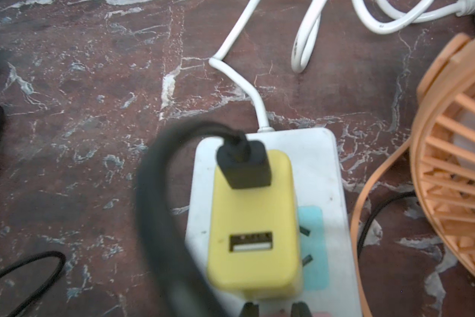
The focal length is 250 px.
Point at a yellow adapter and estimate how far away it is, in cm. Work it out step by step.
Location: (254, 252)
Opposite edges: (210, 228), (297, 222)
Span in pixels = √((297 - 210)² + (228 - 222)²) = 87 px
True span ≈ 2.5 cm
Depth = focal length × true span / span in pixels = 250 × 2.5 / 87 = 7.2 cm
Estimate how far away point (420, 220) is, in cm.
14.7
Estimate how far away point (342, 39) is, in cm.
21.5
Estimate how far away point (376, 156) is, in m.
0.166
